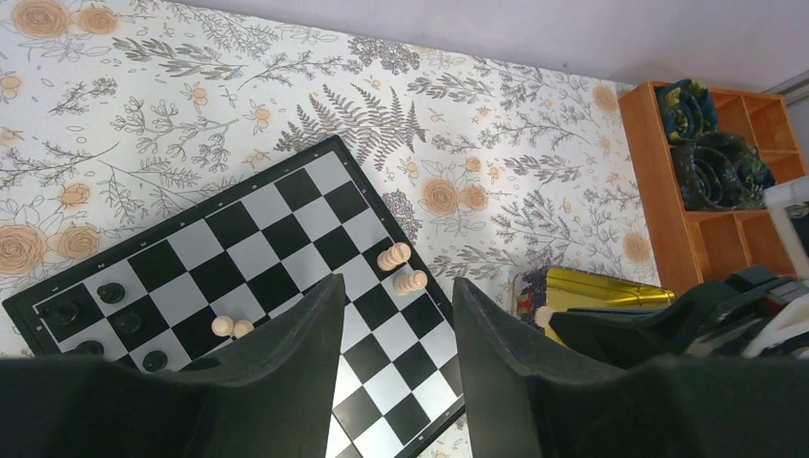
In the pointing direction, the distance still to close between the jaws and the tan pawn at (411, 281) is ten centimetres.
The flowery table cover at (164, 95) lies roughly thirty-four centimetres from the fingertips.
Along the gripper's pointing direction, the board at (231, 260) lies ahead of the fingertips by twelve centimetres.
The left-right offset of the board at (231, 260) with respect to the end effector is fourteen centimetres left.
